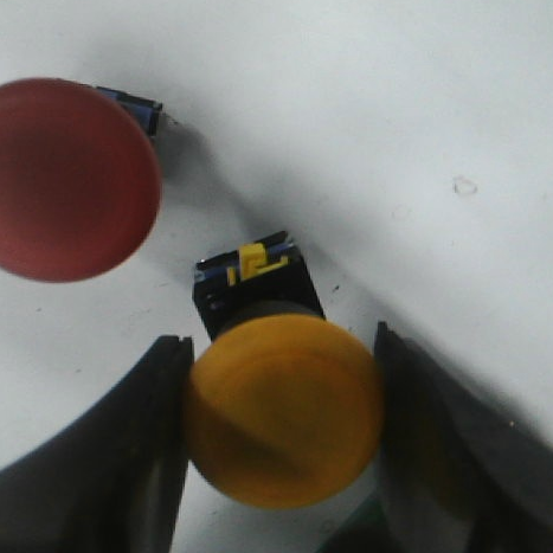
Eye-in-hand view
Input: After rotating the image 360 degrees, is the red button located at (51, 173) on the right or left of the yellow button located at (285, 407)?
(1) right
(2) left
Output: 2
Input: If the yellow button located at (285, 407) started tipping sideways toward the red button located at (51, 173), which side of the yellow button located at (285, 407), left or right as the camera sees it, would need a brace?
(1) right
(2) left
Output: 2
